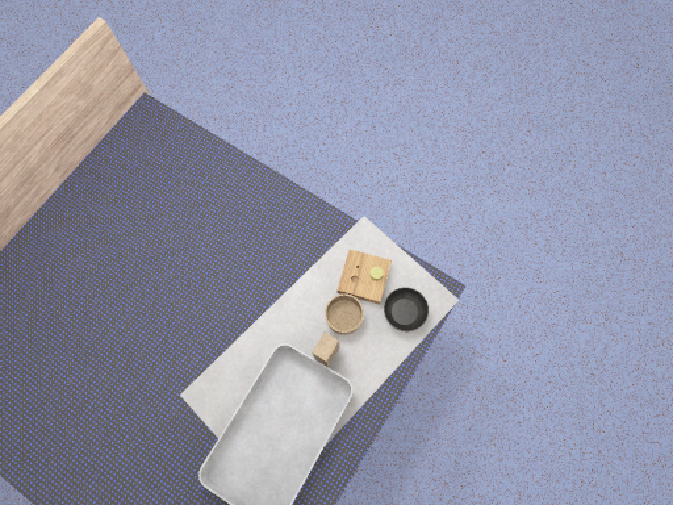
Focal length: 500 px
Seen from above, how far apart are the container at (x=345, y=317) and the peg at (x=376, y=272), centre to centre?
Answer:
roughly 11.3 centimeters
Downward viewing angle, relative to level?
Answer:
roughly 72 deg
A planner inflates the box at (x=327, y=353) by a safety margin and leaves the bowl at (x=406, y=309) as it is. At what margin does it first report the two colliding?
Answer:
roughly 11.5 centimeters
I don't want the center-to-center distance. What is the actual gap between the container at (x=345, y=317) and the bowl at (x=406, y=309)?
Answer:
roughly 4.3 centimeters
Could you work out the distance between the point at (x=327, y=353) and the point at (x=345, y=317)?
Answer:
roughly 14.2 centimeters
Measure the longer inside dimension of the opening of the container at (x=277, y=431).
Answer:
roughly 30.3 centimeters
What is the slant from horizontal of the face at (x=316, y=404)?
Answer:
roughly 0 deg
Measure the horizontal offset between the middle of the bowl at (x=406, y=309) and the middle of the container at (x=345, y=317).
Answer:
roughly 13.3 centimeters
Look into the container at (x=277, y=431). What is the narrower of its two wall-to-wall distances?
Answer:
roughly 17.8 centimeters
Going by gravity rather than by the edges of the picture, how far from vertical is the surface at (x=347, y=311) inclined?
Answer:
roughly 89 deg
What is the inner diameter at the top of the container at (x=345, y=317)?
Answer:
roughly 7.6 centimeters
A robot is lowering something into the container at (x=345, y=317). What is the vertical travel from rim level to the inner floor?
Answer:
roughly 3.9 centimeters
